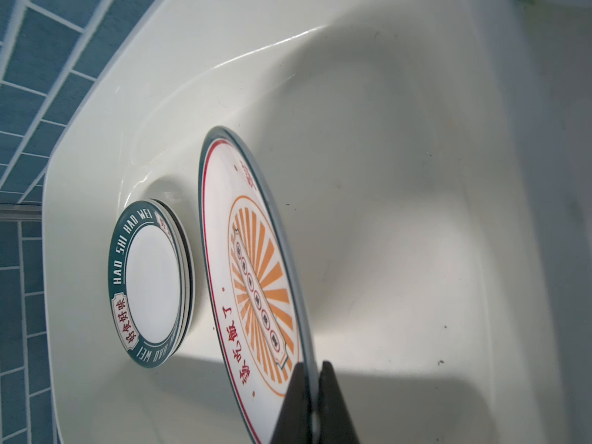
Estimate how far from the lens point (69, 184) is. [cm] 32.1cm.
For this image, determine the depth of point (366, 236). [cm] 17.2cm.
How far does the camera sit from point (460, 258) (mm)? 139mm.
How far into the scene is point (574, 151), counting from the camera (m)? 0.116m.
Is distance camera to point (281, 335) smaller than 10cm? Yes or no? No.
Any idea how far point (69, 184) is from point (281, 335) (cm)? 34.5cm.
